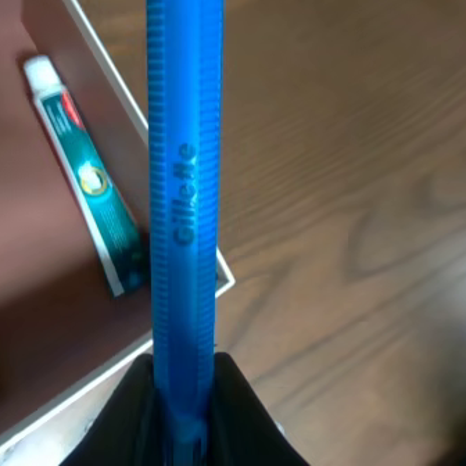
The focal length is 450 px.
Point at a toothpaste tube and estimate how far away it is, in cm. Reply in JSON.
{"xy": [113, 230], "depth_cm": 26.8}
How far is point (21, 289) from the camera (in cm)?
25.8
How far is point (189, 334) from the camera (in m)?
0.071
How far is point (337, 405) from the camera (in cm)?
31.7
